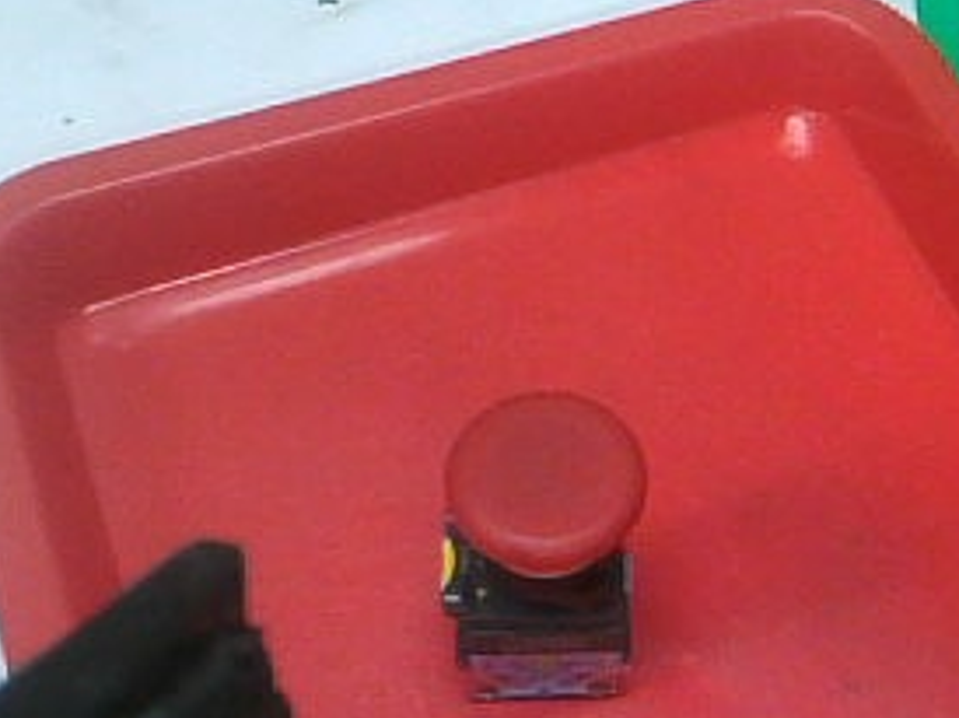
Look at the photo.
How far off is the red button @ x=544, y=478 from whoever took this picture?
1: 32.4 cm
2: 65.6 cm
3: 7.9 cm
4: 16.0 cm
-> 1
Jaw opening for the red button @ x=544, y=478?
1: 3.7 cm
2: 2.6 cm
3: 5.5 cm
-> 1
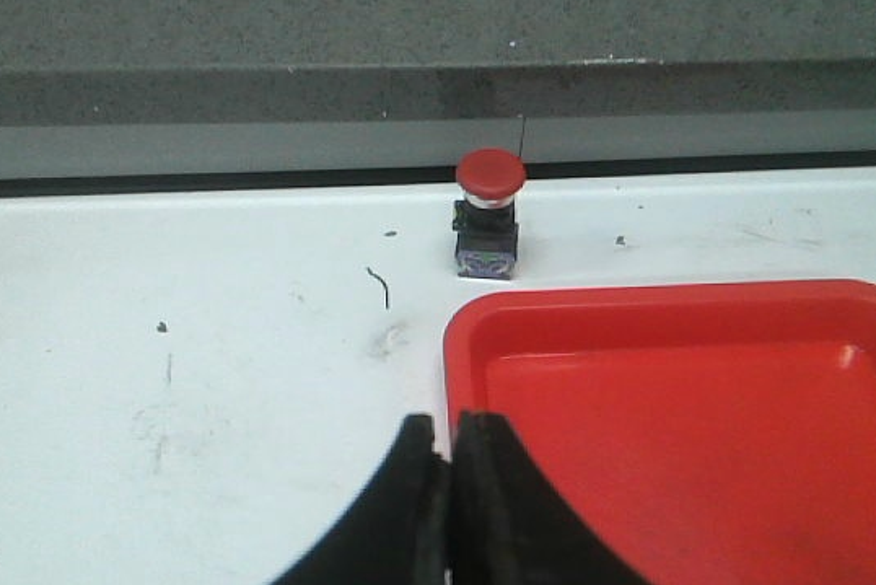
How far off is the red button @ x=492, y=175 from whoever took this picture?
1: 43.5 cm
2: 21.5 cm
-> 1
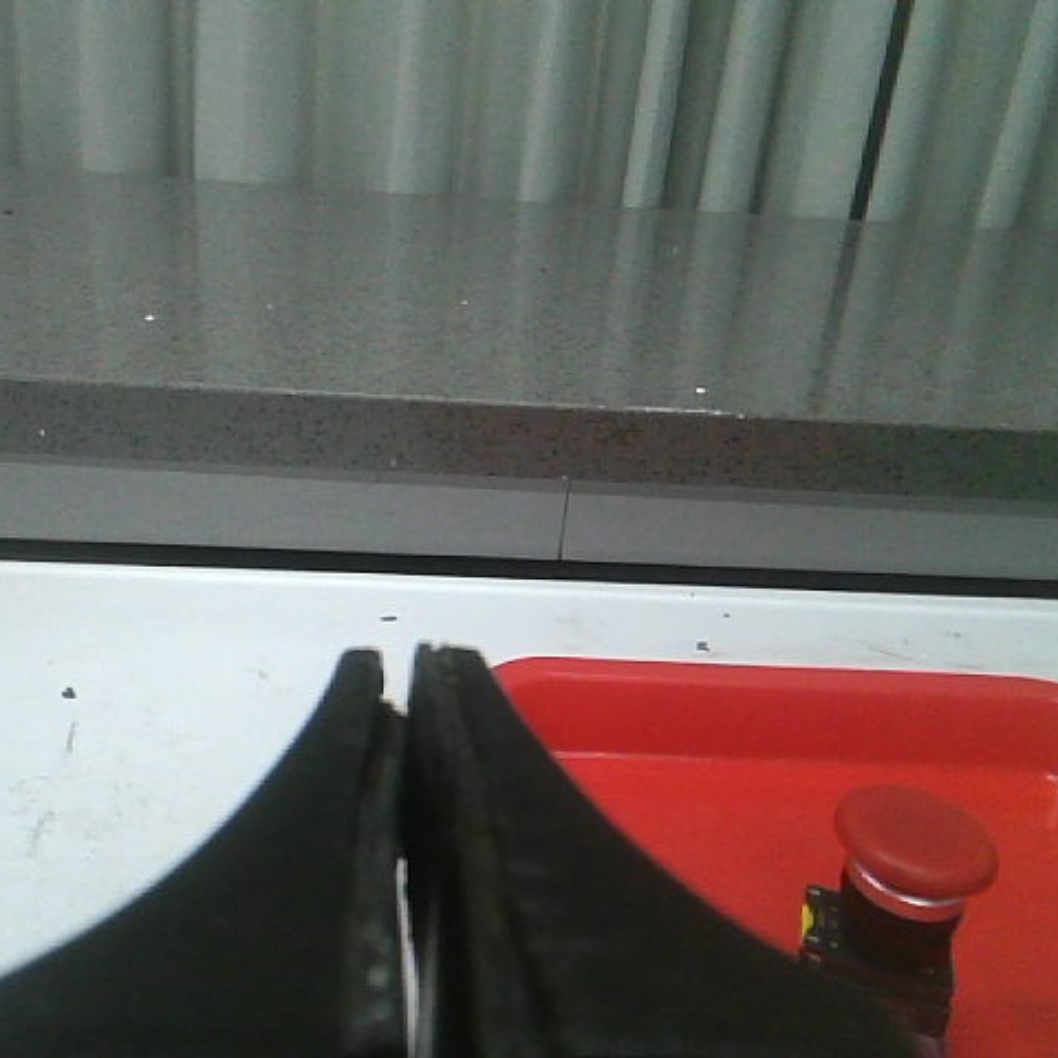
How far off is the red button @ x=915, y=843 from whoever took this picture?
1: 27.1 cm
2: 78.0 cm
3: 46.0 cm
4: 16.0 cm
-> 1
